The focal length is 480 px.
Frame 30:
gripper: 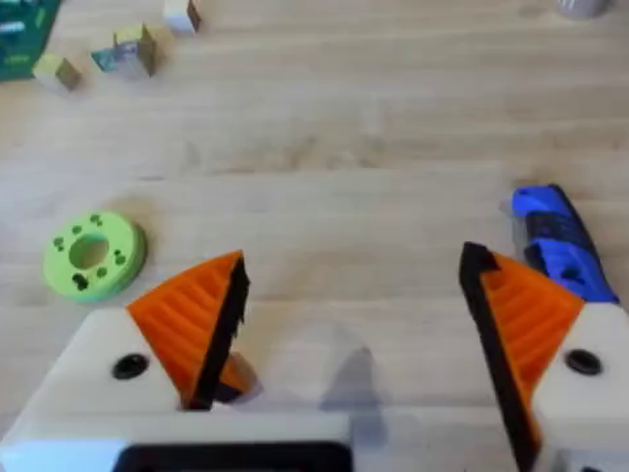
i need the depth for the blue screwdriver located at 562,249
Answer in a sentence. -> The blue screwdriver located at 562,249 has a depth from the camera of 368mm.
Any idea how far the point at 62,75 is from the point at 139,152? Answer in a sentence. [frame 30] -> The distance from the point at 62,75 to the point at 139,152 is 148mm.
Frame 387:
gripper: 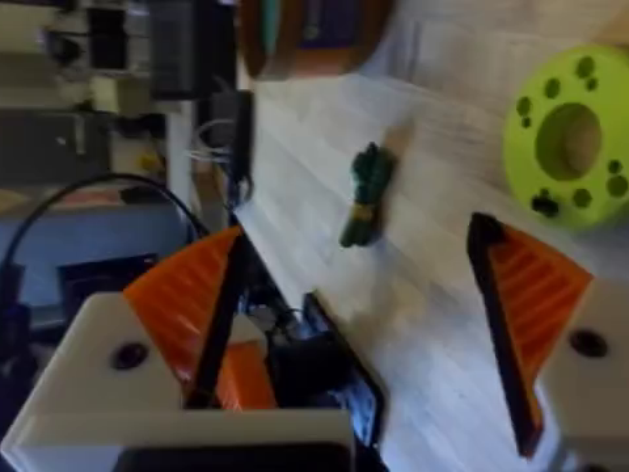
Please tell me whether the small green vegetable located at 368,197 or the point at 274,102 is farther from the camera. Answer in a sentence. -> Depth comparison of the small green vegetable located at 368,197 and the point at 274,102: the farther is the point at 274,102.
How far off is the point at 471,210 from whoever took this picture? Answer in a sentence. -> From where the picture was taken, the point at 471,210 is about 344mm away.
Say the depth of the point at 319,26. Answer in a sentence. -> The point at 319,26 has a depth from the camera of 400mm.
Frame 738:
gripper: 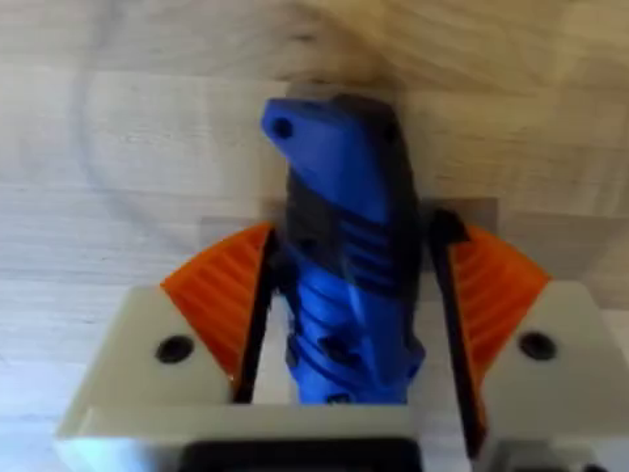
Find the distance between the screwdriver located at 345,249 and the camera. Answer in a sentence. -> The z-distance from the camera to the screwdriver located at 345,249 is 179mm.
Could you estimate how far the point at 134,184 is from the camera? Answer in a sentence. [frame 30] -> The range from the camera to the point at 134,184 is 493mm.
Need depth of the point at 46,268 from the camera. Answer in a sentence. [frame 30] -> The distance between the lens and the point at 46,268 is 446mm.
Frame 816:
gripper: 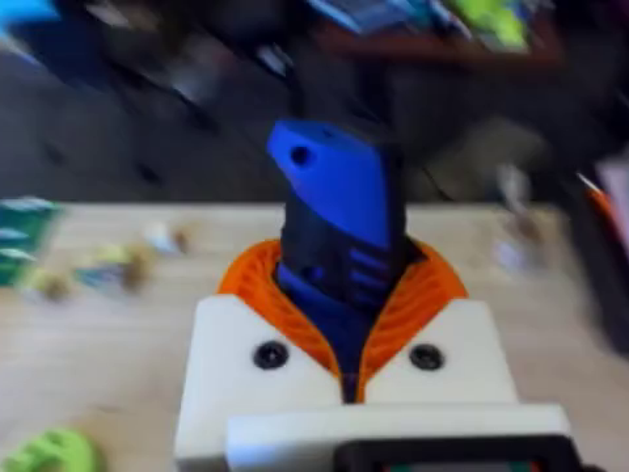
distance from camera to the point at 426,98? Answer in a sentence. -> The estimated depth of the point at 426,98 from the camera is 2551mm.
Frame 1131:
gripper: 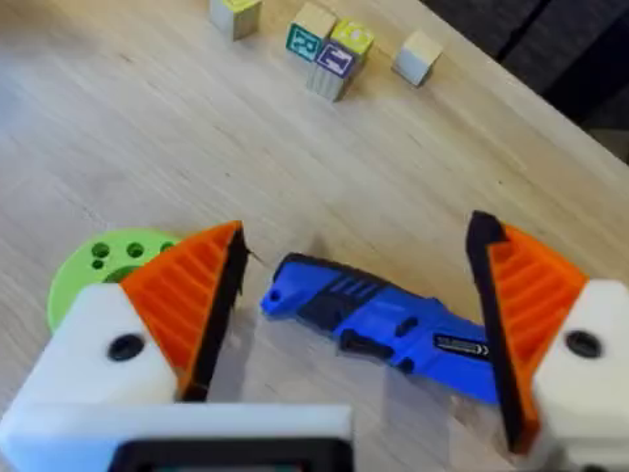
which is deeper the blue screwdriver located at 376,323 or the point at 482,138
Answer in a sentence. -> When the blue screwdriver located at 376,323 and the point at 482,138 are compared by camera distance, the farther is the point at 482,138.
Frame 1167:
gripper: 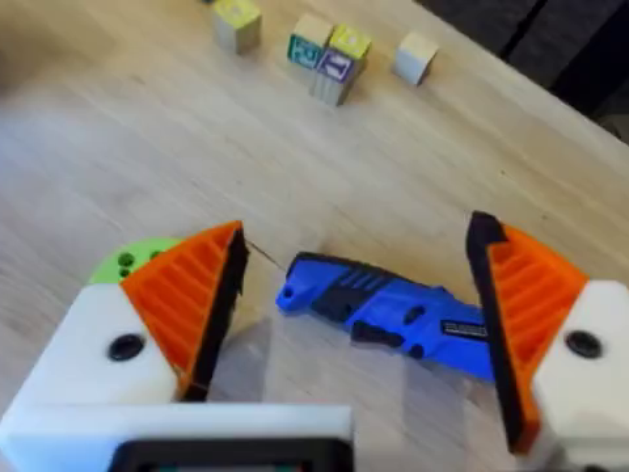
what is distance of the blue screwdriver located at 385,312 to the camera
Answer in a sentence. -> Looking through the camera, the blue screwdriver located at 385,312 is about 307mm away.
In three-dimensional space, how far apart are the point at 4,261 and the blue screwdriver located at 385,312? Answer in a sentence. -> Taking depth into account, the point at 4,261 and the blue screwdriver located at 385,312 are 248mm apart.
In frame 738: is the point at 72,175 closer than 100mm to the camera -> nope
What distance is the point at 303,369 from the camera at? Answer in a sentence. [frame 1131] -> The camera sees the point at 303,369 at a depth of 308mm.
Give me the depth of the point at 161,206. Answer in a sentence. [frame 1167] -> In camera coordinates, the point at 161,206 has a depth of 353mm.
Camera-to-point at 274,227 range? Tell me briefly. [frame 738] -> The point at 274,227 lies at roughly 204mm from the camera.
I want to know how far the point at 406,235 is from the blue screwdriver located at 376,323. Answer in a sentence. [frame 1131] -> The actual distance between the point at 406,235 and the blue screwdriver located at 376,323 is close to 96mm.
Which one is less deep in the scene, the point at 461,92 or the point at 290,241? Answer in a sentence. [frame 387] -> Out of the point at 461,92 and the point at 290,241, closest to the camera is the point at 461,92.
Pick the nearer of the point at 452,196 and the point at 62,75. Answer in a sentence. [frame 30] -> Looking at the point at 452,196 and the point at 62,75, what sits nearer the lens is the point at 452,196.
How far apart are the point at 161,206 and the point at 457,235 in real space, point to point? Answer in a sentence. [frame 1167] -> distance from the point at 161,206 to the point at 457,235 is roughly 229mm
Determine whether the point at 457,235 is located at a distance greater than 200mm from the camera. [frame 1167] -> yep
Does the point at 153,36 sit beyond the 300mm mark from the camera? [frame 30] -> yep
